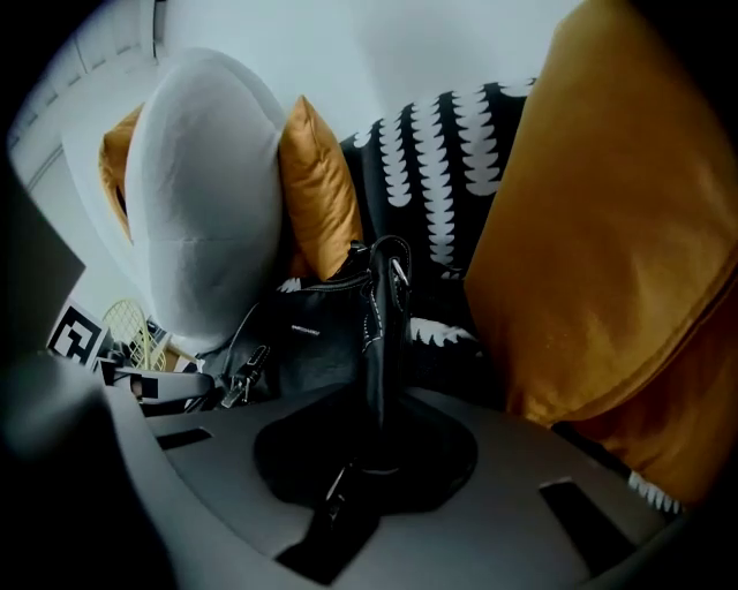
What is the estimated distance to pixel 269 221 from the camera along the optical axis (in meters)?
0.25

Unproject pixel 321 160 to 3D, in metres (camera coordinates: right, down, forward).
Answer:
(-0.078, -0.213, 0.232)

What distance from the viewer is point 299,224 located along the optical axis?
0.968 ft

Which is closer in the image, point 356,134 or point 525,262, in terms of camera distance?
point 525,262

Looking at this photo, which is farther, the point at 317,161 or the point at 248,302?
the point at 248,302

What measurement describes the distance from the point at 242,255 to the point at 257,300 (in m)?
0.11

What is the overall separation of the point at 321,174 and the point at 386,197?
11.6 centimetres

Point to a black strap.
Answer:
(377, 324)

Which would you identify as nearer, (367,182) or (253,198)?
(253,198)

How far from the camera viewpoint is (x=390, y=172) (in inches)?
9.91

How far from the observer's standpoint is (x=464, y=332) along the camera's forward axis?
6.92 inches

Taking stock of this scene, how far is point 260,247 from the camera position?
25.1cm

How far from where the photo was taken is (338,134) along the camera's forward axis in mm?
296

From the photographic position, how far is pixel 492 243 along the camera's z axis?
119 millimetres

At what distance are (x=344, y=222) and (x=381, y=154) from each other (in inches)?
5.26

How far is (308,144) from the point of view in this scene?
0.690 ft

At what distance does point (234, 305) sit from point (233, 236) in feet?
0.40

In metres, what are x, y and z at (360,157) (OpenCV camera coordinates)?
(-0.018, -0.254, 0.272)
